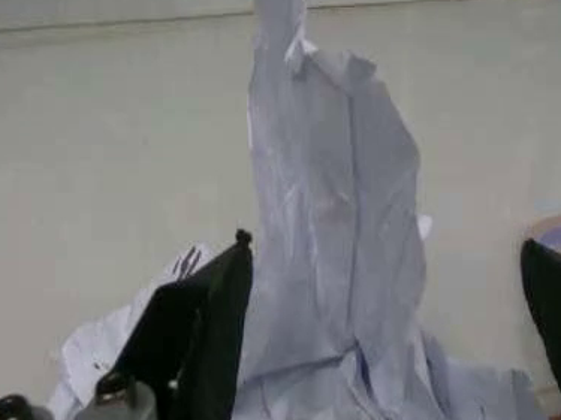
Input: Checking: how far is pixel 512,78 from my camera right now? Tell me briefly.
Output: Depth: 27.8 cm.
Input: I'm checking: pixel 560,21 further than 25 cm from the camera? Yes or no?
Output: yes
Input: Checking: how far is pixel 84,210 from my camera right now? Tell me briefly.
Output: Around 25.0 cm.
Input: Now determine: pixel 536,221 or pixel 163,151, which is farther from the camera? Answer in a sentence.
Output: I'd go with pixel 163,151.
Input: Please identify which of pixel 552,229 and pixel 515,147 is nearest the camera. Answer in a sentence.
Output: It's pixel 552,229.
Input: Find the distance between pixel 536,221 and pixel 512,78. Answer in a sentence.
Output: My estimate is 10.8 cm.
